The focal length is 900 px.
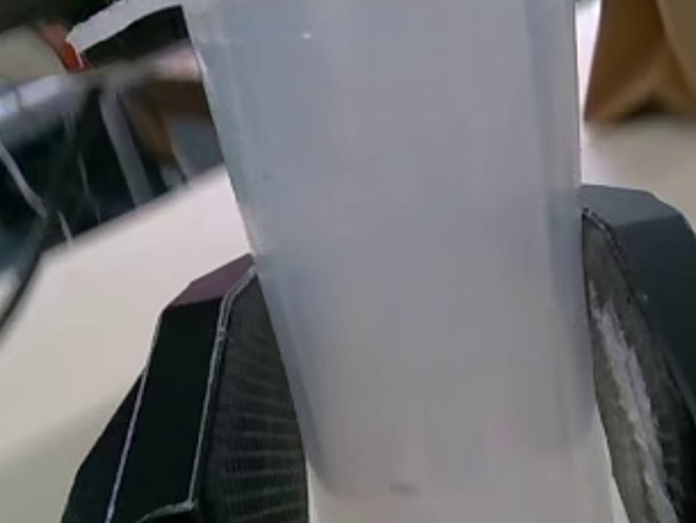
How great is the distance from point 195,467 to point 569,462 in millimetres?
48

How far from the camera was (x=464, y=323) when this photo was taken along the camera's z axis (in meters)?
0.089

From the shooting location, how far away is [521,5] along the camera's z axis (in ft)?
0.266

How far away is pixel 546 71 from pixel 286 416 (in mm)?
44

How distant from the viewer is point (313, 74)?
81 millimetres

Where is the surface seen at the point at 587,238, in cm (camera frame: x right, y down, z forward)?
(2.4, -0.2, 9.1)

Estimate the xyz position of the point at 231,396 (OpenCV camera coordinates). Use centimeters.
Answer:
(-1.0, 1.2, 7.8)

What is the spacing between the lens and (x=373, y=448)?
0.095 meters

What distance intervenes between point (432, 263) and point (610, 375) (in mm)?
20

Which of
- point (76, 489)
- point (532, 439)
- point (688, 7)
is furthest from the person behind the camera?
point (688, 7)

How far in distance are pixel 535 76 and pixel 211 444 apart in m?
0.044

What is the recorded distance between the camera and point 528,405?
0.307 ft

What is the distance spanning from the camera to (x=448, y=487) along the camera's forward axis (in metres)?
0.096

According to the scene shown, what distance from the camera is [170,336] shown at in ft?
0.275

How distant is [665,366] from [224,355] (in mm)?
37

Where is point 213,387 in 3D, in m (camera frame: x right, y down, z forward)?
(-0.011, 0.010, 0.075)

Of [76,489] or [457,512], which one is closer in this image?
[76,489]

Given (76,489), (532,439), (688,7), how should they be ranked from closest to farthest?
(76,489) → (532,439) → (688,7)

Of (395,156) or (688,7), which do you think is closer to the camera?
(395,156)

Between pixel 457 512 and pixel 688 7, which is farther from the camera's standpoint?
pixel 688 7

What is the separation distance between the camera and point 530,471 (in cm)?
9.7

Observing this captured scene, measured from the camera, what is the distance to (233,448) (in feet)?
0.240
